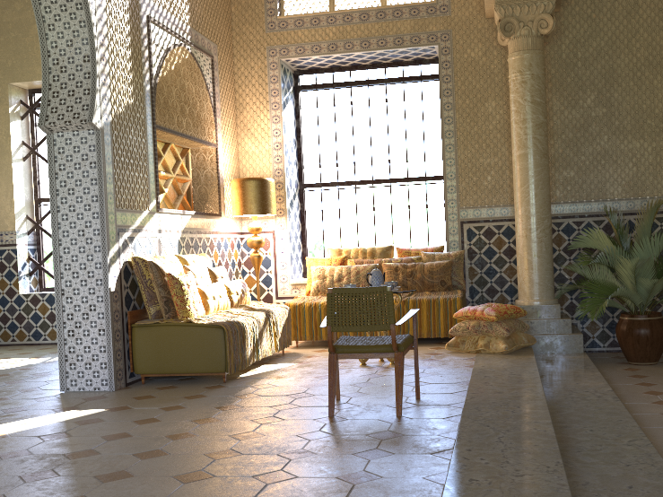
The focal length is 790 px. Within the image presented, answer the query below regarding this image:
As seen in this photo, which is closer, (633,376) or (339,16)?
(633,376)

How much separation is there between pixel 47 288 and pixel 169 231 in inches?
226

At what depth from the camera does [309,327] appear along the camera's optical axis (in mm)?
12744

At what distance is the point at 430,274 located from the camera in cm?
1288

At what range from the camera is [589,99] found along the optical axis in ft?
42.9

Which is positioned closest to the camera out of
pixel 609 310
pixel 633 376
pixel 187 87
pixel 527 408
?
pixel 527 408

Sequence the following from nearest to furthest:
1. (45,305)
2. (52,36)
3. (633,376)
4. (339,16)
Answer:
(52,36) < (633,376) < (339,16) < (45,305)

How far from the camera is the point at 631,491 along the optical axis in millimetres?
5352

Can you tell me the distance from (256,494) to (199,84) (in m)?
8.76

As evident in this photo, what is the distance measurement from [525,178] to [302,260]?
4687 mm

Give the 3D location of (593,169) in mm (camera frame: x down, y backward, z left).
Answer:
(-1321, -13065, -4359)

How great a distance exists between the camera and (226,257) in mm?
13540

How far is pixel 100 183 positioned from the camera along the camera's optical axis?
9.48 m

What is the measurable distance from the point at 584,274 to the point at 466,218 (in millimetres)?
2392

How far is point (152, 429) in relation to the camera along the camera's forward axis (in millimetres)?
7311

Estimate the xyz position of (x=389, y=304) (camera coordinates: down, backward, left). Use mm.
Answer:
(521, -7345, -542)

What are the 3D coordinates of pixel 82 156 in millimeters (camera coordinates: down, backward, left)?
(-1084, -9541, 2930)

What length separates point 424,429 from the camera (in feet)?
22.0

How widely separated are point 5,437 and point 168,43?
20.9 ft

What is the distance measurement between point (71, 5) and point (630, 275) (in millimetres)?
8196

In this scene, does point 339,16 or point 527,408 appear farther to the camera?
point 339,16

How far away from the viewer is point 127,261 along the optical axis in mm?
10049

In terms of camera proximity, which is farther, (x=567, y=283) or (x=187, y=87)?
(x=567, y=283)
